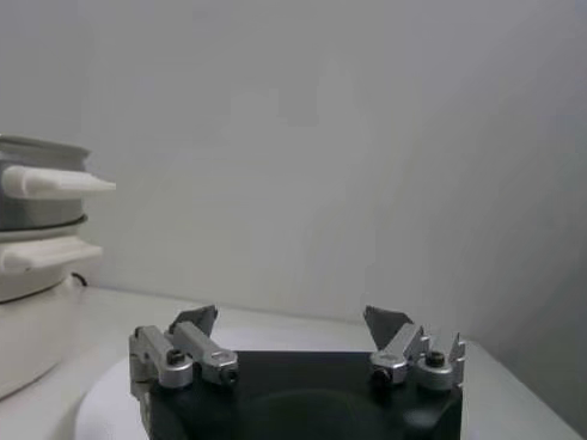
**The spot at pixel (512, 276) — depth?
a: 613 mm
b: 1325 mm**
a

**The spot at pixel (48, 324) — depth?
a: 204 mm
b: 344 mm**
b

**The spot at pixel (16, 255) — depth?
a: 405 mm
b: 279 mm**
b

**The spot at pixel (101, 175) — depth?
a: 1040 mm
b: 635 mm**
b

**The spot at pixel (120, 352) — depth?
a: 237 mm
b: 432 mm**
b

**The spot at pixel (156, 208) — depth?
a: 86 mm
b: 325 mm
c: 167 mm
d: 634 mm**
d

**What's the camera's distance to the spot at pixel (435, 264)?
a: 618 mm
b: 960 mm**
a

